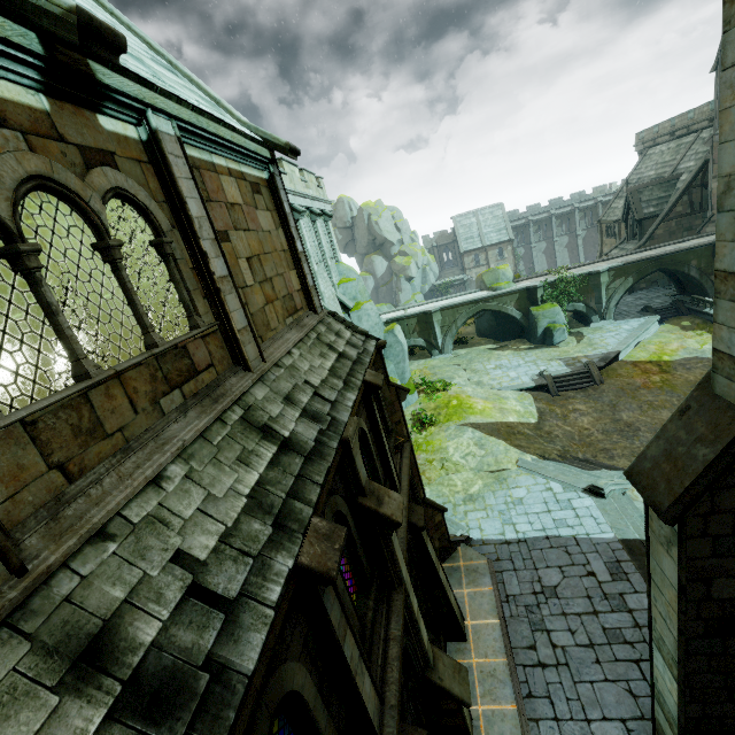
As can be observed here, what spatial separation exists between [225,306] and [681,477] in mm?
7117

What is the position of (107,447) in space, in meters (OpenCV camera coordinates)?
(-2.51, 0.77, 3.55)

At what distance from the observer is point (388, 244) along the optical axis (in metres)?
63.7

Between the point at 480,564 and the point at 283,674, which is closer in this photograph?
the point at 283,674

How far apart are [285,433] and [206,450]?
4.35ft

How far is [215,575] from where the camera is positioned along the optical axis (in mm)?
3332

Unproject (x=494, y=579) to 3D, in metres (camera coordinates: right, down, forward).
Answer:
(4.53, 7.57, 13.13)

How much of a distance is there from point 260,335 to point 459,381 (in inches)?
949

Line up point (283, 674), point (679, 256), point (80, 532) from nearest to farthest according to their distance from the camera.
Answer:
1. point (80, 532)
2. point (283, 674)
3. point (679, 256)

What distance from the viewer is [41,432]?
3025 millimetres

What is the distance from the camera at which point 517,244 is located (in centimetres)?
6538

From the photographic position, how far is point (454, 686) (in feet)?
26.9

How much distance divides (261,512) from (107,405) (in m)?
1.93

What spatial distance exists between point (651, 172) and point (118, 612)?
57403 mm

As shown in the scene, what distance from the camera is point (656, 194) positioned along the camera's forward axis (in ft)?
121

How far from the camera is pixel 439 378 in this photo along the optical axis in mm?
29906

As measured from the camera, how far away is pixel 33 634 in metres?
2.38

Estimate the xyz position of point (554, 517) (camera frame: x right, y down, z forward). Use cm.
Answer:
(762, 612, 1500)

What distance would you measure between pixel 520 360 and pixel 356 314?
50.7 feet

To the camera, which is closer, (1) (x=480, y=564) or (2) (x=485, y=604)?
(2) (x=485, y=604)

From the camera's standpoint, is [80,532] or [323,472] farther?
[323,472]

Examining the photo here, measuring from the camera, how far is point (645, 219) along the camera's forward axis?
37.2 metres

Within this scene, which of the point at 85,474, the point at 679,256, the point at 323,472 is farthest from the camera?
the point at 679,256
